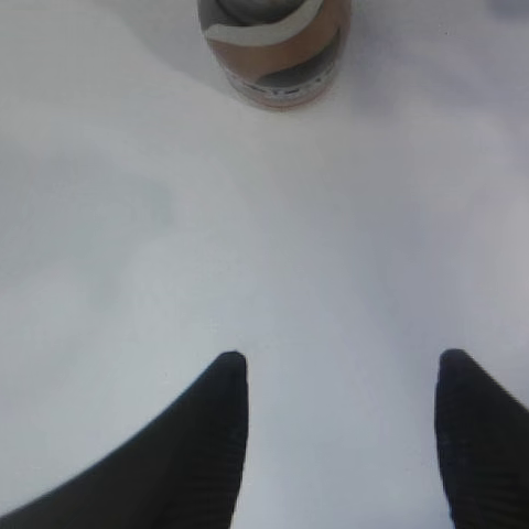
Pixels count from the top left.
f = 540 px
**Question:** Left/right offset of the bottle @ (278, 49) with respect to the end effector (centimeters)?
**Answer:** left 2.2 cm

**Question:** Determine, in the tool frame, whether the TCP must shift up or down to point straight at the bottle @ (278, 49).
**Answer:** up

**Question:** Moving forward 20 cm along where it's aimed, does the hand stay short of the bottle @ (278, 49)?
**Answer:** no

